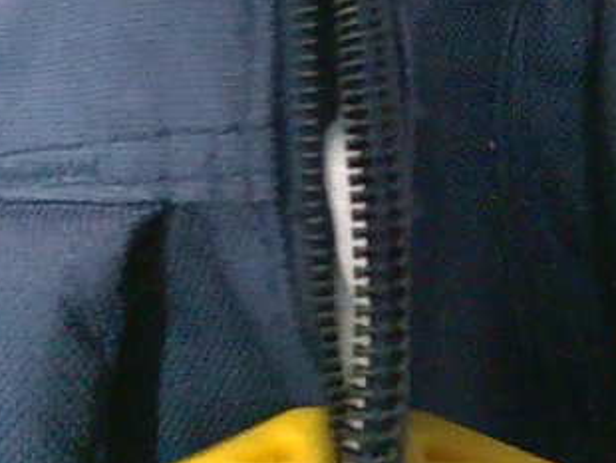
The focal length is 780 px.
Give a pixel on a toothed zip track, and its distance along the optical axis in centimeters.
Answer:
[346,72], 7.8 centimeters

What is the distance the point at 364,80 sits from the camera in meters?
0.076

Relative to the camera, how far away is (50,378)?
0.294 ft

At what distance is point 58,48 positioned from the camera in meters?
0.094

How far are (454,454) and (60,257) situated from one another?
0.048m

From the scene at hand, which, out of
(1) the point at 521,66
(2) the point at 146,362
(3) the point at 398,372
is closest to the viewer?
(3) the point at 398,372

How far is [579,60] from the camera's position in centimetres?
11.6

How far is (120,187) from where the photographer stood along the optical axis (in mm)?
89

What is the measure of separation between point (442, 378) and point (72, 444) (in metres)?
0.056

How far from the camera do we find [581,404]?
4.75 inches

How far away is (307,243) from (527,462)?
0.031 m

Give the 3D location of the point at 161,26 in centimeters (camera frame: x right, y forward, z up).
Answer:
(-1.6, 8.7, 2.3)

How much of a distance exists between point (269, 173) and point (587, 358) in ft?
0.214

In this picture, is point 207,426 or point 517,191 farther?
point 517,191

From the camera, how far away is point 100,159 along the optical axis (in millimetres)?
90

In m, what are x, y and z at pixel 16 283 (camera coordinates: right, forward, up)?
(-0.033, 0.092, -0.006)

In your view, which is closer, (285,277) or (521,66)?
(285,277)

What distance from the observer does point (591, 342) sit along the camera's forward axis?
0.118 meters
